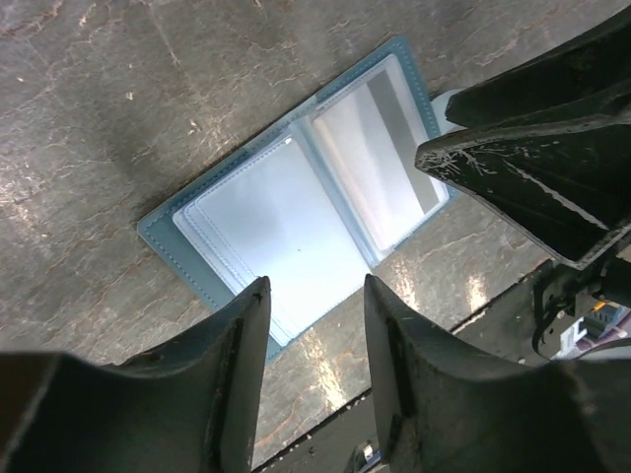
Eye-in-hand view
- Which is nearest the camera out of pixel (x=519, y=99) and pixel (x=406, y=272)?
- pixel (x=519, y=99)
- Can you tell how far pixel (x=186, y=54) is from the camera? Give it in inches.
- 6.1 inches
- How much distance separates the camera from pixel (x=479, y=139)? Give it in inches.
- 5.9 inches
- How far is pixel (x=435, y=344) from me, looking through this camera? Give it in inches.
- 3.3 inches
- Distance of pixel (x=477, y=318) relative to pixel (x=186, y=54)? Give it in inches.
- 10.6 inches
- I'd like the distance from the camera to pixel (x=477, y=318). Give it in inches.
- 11.9 inches
